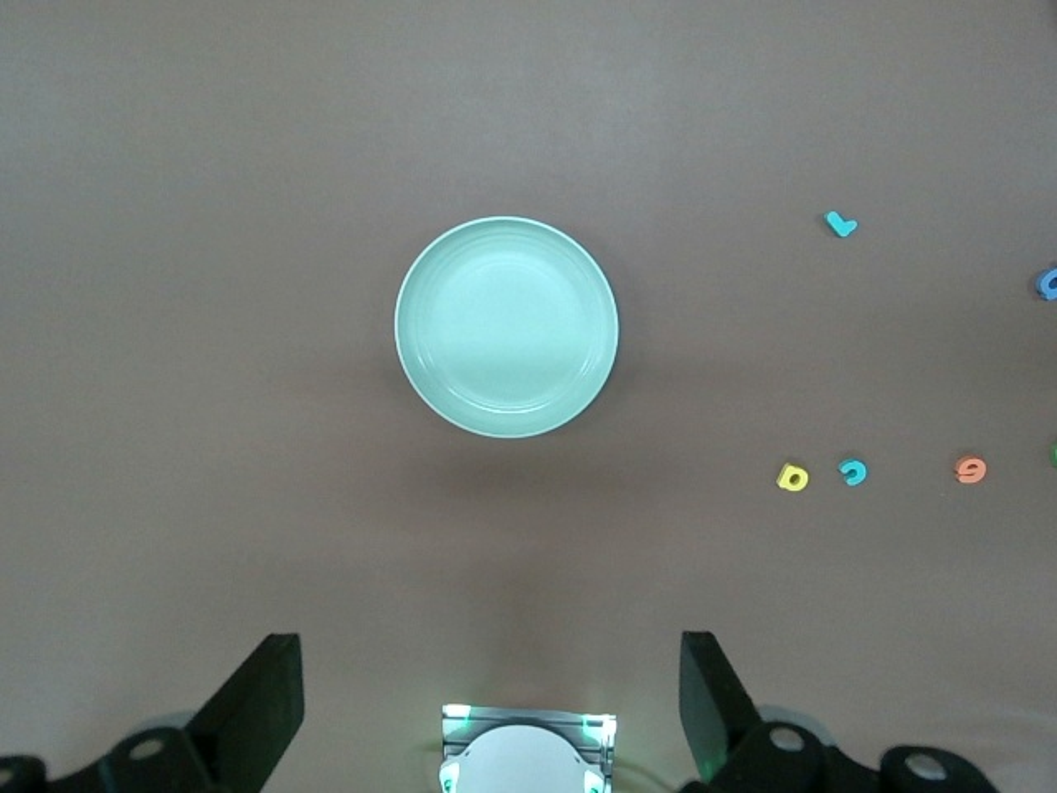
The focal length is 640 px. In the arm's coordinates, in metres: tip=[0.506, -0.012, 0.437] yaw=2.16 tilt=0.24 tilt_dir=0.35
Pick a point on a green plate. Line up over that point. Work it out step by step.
Green plate: pixel (507, 331)
Spot straight below the gripper: (548, 320)
Offset right in the picture: about -0.037 m
Offset up in the picture: about -0.010 m
Picture right, in the arm's axes = (cos(yaw), sin(yaw)) = (cos(2.16), sin(2.16)) = (-0.556, 0.831)
Picture up, in the arm's axes = (-sin(yaw), cos(yaw)) = (-0.831, -0.556)
Move = offset right * picture right + offset up * picture up = -0.037 * (-0.556, 0.831) + (-0.010) * (-0.831, -0.556) = (0.029, -0.025) m
New position = tip + move = (0.506, -0.012) + (0.029, -0.025) = (0.535, -0.037) m
Distance to move = sqrt(0.029^2 + (-0.025)^2) = 0.038 m
Already lined up (within 0.02 m)? 0.038 >= 0.02, so no
